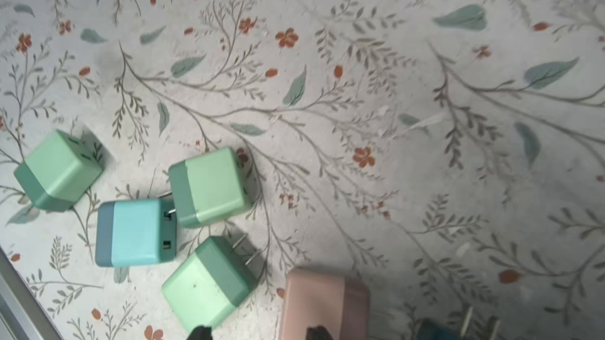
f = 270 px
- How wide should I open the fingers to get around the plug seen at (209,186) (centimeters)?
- Approximately 4.8 centimeters.
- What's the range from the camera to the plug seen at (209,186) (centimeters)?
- Approximately 17.3 centimeters.
